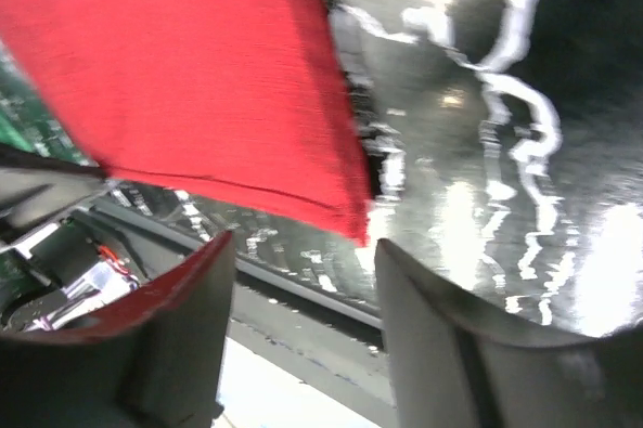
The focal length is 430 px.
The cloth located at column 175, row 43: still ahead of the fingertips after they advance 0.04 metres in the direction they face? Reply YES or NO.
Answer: YES
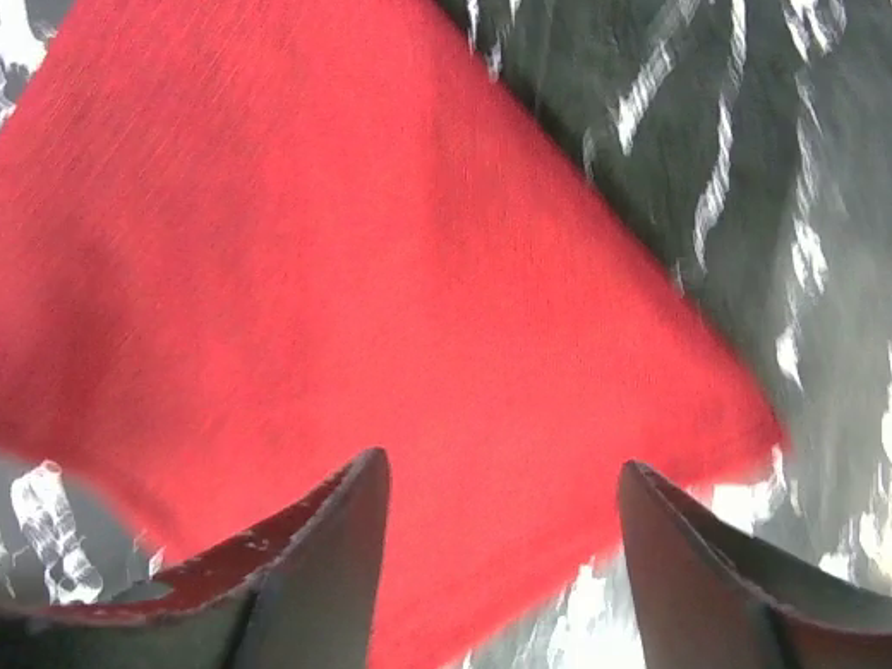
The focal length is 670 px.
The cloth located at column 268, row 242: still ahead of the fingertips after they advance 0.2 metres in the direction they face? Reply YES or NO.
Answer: NO
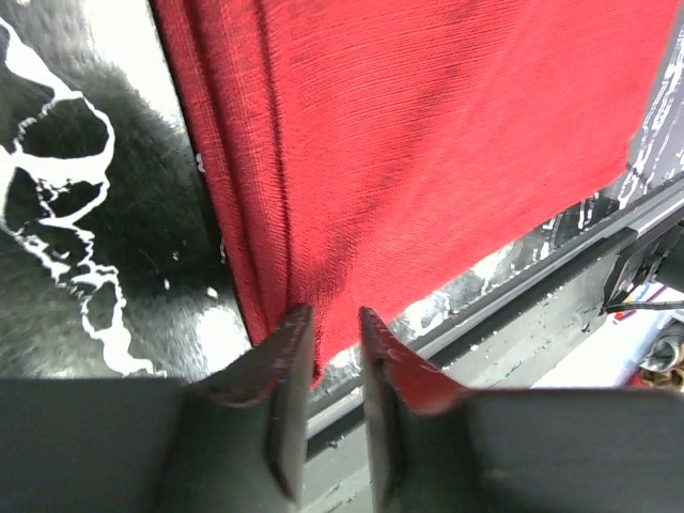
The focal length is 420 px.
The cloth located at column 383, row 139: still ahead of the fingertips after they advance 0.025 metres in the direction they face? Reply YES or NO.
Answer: YES
